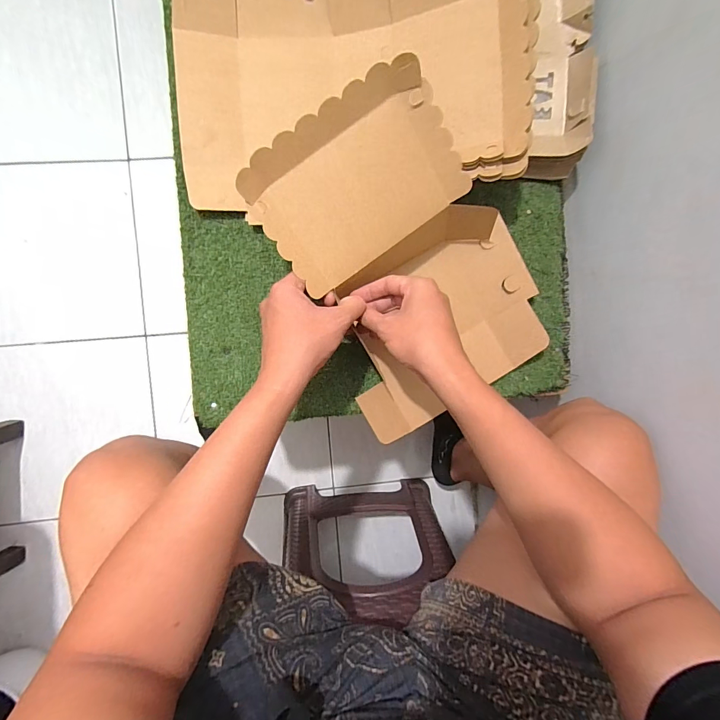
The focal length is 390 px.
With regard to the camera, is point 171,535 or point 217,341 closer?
point 171,535

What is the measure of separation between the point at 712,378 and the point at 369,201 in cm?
37.7

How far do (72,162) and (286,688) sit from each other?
1094mm

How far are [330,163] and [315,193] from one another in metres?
0.032

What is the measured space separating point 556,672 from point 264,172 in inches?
21.62

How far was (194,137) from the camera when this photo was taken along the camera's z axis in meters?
0.473

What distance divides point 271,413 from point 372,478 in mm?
667

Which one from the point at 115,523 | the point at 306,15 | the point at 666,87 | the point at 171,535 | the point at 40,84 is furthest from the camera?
the point at 40,84

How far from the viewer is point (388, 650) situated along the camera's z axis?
0.418 metres

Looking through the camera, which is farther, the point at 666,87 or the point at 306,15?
the point at 306,15

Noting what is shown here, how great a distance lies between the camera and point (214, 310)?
49.4cm

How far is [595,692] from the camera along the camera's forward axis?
35.0 centimetres

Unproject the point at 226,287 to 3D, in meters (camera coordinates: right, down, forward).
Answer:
(-0.171, -0.092, 0.494)

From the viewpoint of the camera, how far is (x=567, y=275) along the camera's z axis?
0.534 metres

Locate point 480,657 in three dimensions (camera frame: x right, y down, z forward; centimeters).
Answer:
(12.2, 30.1, 39.0)

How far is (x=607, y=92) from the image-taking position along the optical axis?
462mm

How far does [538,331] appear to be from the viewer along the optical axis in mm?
498

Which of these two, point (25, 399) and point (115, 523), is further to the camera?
point (25, 399)

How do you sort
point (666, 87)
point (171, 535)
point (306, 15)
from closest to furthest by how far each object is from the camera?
point (171, 535) → point (666, 87) → point (306, 15)

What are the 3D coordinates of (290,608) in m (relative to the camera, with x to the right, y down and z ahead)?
(-0.076, 0.270, 0.419)

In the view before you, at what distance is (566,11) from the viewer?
0.479m

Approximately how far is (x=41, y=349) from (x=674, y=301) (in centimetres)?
116.9

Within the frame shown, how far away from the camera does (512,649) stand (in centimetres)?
37.3
